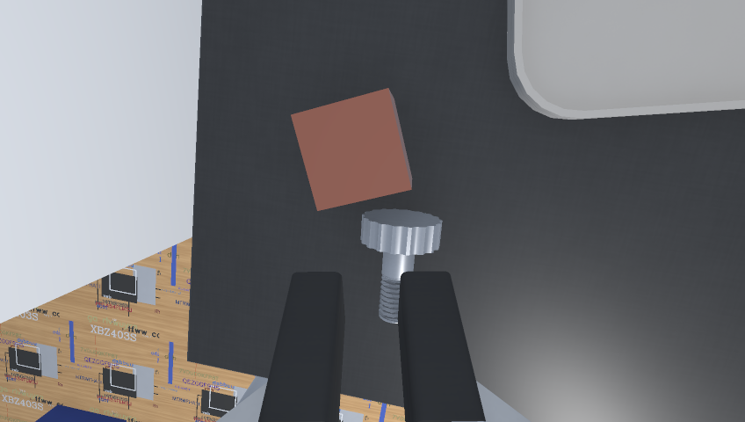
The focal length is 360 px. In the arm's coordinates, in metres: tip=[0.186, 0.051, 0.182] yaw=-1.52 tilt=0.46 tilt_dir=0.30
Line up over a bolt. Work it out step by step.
Bolt: pixel (398, 239)
Going straight down, the gripper lands at: (395, 207)
Gap right in the image ≈ 0.003 m
Gap up in the image ≈ -0.007 m
Image right, in the arm's axes = (cos(yaw), sin(yaw)) = (cos(-1.52), sin(-1.52)) = (0.051, -0.999)
Image up, in the arm's axes = (-sin(yaw), cos(yaw)) = (0.999, 0.051)
Move = gap right * image right + gap up * image up = 0.003 * (0.051, -0.999) + (-0.007) * (0.999, 0.051) = (-0.007, -0.003) m
Goal = tip + move = (0.186, 0.051) + (-0.007, -0.003) = (0.179, 0.048) m
Distance to move = sqrt((-0.007)^2 + (-0.003)^2) = 0.008 m
Lined up already (within 0.02 m)? 0.008 < 0.02, so yes
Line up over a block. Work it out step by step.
Block: pixel (353, 149)
Going straight down, the gripper lands at: (395, 207)
Gap right in the image ≈ -0.015 m
Gap up in the image ≈ 0.032 m
Image right, in the arm's axes = (cos(yaw), sin(yaw)) = (cos(-1.52), sin(-1.52)) = (0.051, -0.999)
Image up, in the arm's axes = (-sin(yaw), cos(yaw)) = (0.999, 0.051)
Move = gap right * image right + gap up * image up = -0.015 * (0.051, -0.999) + 0.032 * (0.999, 0.051) = (0.031, 0.017) m
Goal = tip + move = (0.186, 0.051) + (0.031, 0.017) = (0.217, 0.068) m
Distance to move = sqrt(0.031^2 + 0.017^2) = 0.035 m
Lined up already (within 0.02 m)? 0.035 >= 0.02, so no
